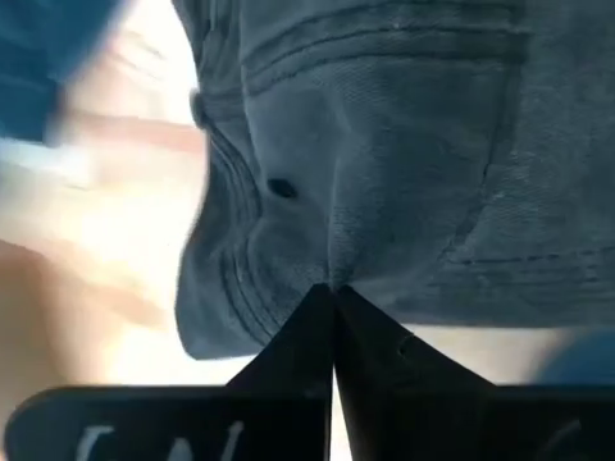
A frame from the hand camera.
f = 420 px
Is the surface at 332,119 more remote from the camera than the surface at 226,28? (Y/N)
N
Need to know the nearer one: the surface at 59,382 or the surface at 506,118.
The surface at 506,118
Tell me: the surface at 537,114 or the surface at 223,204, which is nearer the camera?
The surface at 537,114
